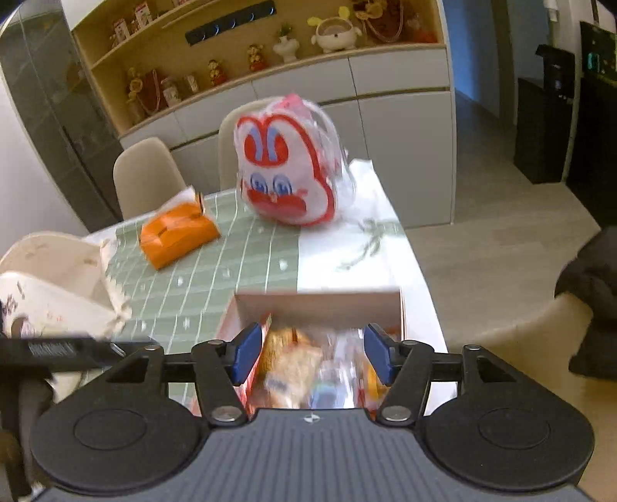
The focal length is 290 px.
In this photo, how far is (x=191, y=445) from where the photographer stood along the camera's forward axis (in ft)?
0.140

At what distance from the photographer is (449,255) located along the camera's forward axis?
133.7 centimetres

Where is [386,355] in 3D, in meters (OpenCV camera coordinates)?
(0.026, 0.033, 0.096)

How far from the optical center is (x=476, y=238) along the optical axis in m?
1.359

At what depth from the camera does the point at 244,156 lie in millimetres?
445

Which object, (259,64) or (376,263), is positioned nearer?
(376,263)

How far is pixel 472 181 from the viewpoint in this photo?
169.0 centimetres

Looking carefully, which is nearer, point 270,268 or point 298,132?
point 298,132

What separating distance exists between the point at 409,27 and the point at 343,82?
471mm

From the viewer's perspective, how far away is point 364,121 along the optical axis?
44.56 inches

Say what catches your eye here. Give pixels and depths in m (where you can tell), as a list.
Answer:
- desk (239, 251): 0.494 m
- orange packet (177, 231): 0.502 m
- open cardboard box (319, 303): 0.310 m
- crumpled white paper bag (53, 285)

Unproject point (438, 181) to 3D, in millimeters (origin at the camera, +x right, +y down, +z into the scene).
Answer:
(628, -394, 1296)

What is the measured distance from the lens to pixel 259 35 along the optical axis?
1.076 m

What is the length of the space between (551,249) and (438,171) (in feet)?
2.602

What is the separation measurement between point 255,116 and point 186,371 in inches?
15.88

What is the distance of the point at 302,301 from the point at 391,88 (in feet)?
3.578

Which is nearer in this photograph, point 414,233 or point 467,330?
point 467,330

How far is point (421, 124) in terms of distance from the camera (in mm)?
1103
